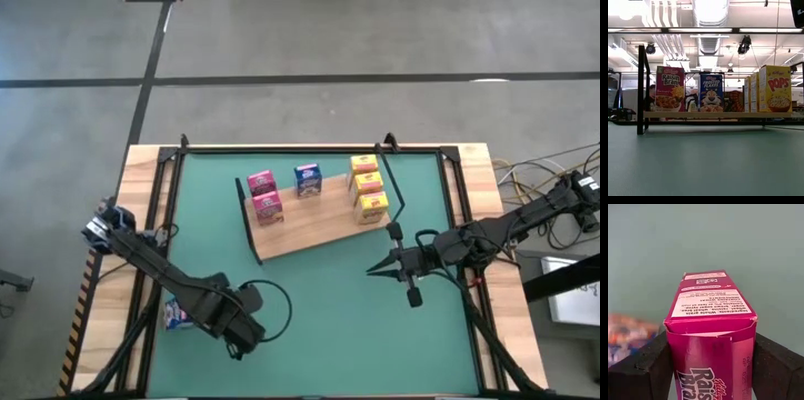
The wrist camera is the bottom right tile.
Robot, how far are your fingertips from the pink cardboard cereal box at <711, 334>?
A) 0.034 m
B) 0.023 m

A

